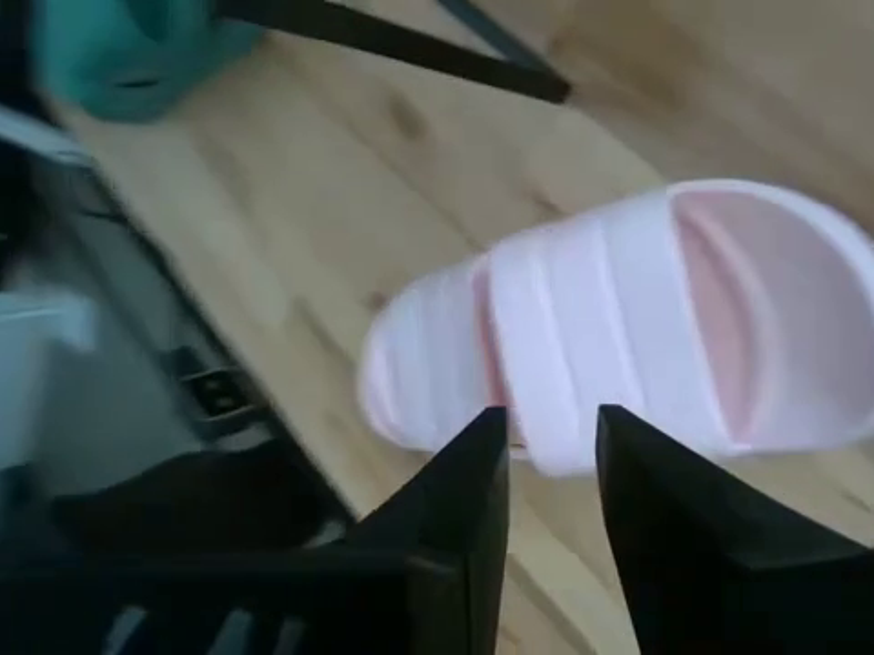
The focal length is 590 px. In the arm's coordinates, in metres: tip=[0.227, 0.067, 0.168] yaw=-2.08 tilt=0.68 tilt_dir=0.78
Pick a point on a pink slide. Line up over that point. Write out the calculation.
Pink slide: at (650, 328)
Going straight down, the gripper lands at: (752, 330)
Gap right in the picture ≈ -0.023 m
Gap up in the picture ≈ 0.003 m
Picture right, in the arm's axes = (cos(yaw), sin(yaw)) = (cos(-2.08), sin(-2.08)) = (-0.487, -0.873)
Picture up, in the arm's axes = (-sin(yaw), cos(yaw)) = (0.873, -0.487)
Move = gap right × picture right + gap up × picture up = -0.023 × (-0.487, -0.873) + 0.003 × (0.873, -0.487) = (0.014, 0.019) m
Goal = tip + move = (0.227, 0.067) + (0.014, 0.019) = (0.241, 0.086) m
Length of the move = √(0.014² + 0.019²) = 0.024 m
Lined up already (within 0.02 m)? 0.024 ≥ 0.02, so no
